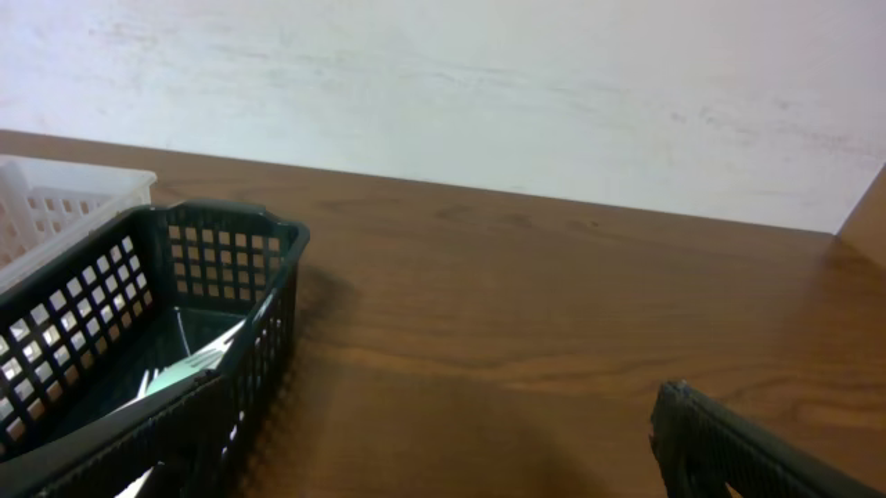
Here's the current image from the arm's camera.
What is the depth gap between the gripper fingertips and the dark basket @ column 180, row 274, along the approach direction only? Round it.
22cm.

Which way should I jog the tool to line it up with the dark basket, left or right?
Left.

